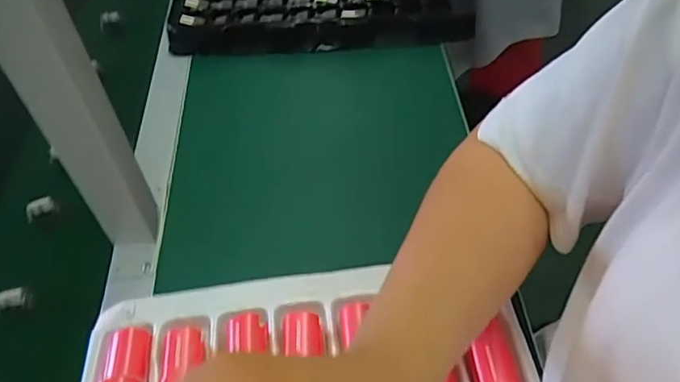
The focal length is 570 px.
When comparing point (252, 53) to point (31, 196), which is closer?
point (31, 196)

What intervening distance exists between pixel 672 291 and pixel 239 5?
1.913ft

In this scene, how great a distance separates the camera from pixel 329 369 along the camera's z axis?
232 mm

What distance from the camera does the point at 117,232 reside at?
477 mm

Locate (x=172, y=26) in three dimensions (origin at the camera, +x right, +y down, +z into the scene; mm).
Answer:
(-199, -194, 655)

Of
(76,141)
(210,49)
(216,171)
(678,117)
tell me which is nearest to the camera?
(678,117)

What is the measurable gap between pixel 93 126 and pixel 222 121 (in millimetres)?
307

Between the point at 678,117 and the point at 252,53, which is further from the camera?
the point at 252,53

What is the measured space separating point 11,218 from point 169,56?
25.7 cm

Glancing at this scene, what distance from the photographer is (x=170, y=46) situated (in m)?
0.666

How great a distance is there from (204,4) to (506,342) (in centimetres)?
52.7

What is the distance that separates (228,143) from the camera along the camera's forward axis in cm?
70.7

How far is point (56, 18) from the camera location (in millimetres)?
331

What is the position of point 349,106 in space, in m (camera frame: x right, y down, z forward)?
(0.011, -0.104, 0.690)

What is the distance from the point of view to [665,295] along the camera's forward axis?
0.758 feet

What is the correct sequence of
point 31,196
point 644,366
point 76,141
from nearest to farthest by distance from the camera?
point 644,366
point 76,141
point 31,196

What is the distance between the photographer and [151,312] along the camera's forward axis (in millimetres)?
439

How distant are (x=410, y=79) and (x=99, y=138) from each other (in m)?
0.389

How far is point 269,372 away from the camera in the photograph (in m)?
0.209

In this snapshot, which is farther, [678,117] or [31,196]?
[31,196]

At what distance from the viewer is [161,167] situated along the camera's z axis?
0.718 meters

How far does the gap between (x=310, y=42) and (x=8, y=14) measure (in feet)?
1.270

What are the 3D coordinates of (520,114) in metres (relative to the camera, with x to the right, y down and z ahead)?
(0.117, -0.050, 0.369)
